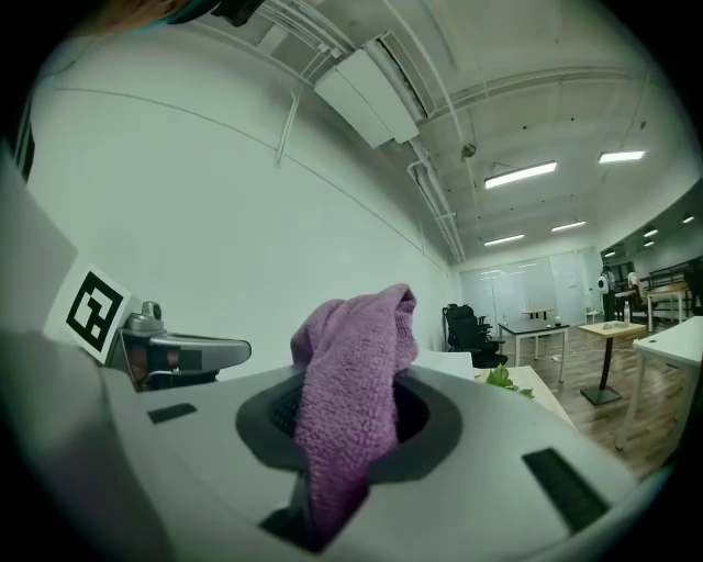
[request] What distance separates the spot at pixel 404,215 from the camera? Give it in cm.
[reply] Around 243.1 cm
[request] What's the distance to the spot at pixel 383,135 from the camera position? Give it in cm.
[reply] Around 134.8 cm
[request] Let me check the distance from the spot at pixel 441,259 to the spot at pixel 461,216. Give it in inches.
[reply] Around 62.9 in
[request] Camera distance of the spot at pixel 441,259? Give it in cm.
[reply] Around 411.4 cm
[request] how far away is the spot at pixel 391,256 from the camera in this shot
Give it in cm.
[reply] Around 175.9 cm
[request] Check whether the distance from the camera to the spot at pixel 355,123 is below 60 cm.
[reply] Nope
